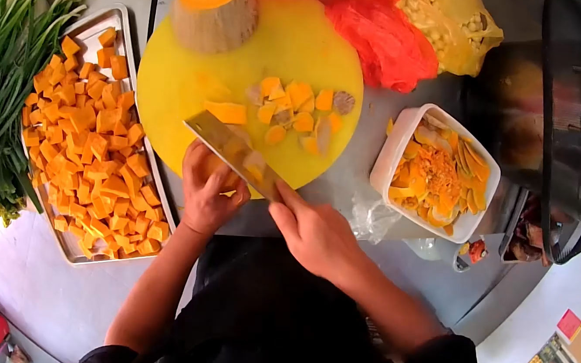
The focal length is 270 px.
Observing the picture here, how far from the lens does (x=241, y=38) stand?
0.399 metres

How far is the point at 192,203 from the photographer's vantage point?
375 mm

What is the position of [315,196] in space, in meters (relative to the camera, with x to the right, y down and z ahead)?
(0.053, 0.032, 0.570)

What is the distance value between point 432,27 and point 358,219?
444 mm

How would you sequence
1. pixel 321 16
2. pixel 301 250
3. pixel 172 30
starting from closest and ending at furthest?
pixel 301 250 < pixel 172 30 < pixel 321 16

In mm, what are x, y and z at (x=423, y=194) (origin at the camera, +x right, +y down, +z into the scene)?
(261, 24, 479)

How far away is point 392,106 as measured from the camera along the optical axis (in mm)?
604

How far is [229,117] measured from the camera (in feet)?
1.485

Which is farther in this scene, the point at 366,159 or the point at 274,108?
the point at 366,159

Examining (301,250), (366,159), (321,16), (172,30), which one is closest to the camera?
(301,250)

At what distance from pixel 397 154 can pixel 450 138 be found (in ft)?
0.518

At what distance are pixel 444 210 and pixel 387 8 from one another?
40.8cm

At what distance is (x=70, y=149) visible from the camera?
405mm

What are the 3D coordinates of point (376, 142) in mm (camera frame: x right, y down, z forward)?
(187, -84, 562)

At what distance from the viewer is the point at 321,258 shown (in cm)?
30.2

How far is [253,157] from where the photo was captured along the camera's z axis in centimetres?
38.0

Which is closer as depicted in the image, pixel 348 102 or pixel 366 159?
pixel 348 102

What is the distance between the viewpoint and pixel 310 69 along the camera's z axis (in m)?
0.447

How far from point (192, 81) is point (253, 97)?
0.113 metres

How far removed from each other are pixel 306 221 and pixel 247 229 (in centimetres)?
28.1

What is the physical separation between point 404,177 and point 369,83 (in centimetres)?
19.3

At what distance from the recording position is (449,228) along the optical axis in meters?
0.586
